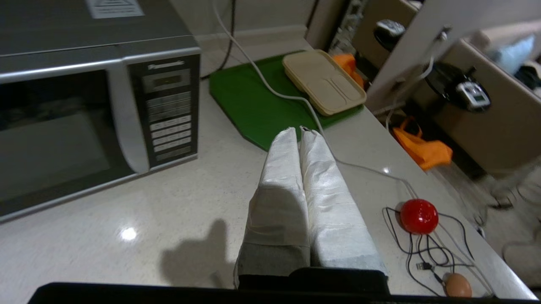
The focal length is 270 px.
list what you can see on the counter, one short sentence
There's a microwave, a green mat with a beige box-like item on it, a shiny red round object, a brown egg-like object and some cables.
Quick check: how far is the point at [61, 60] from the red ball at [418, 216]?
645 millimetres
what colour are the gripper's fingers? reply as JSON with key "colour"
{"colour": "white"}
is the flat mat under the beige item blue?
No, the mat under the beige item is green.
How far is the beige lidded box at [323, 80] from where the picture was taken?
785 millimetres
